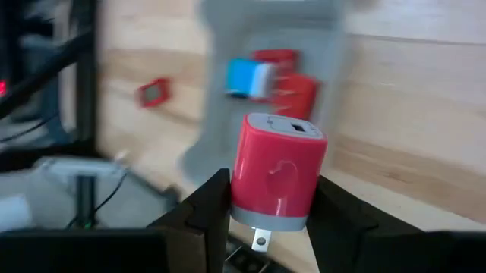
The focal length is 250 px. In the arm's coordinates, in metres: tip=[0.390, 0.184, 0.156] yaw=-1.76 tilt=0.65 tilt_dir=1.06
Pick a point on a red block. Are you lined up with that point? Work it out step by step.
Red block: pixel (294, 95)
Where the gripper would land, going straight down: (352, 134)
Error right in the picture ≈ -0.037 m
Error up in the picture ≈ 0.037 m
Picture right, in the arm's axes = (cos(yaw), sin(yaw)) = (cos(-1.76), sin(-1.76)) = (-0.188, -0.982)
Picture up, in the arm's axes = (-sin(yaw), cos(yaw)) = (0.982, -0.188)
Move = error right × picture right + error up × picture up = -0.037 × (-0.188, -0.982) + 0.037 × (0.982, -0.188) = (0.043, 0.029) m
New position = tip + move = (0.390, 0.184) + (0.043, 0.029) = (0.433, 0.213) m
Length of the move = √(0.043² + 0.029²) = 0.052 m
Lined up (within 0.02 m)? 0.052 ≥ 0.02, so no
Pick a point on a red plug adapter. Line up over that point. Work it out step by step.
Red plug adapter: pixel (282, 146)
Where the gripper would land, going straight down: (352, 134)
Error right in the picture ≈ 0.017 m, ignoring height (the point only appears left of the landing spot because of the viewpoint)
Error up in the picture ≈ 0.021 m, ignoring height (the point only appears below the landing spot because of the viewpoint)
Picture right, in the arm's axes = (cos(yaw), sin(yaw)) = (cos(-1.76), sin(-1.76)) = (-0.188, -0.982)
Picture up, in the arm's axes = (-sin(yaw), cos(yaw)) = (0.982, -0.188)
Move = error right × picture right + error up × picture up = 0.017 × (-0.188, -0.982) + 0.021 × (0.982, -0.188) = (0.017, -0.021) m
New position = tip + move = (0.390, 0.184) + (0.017, -0.021) = (0.407, 0.163) m
Length of the move = √(0.017² + (-0.021)²) = 0.027 m
Already lined up (within 0.02 m)? 0.027 ≥ 0.02, so no
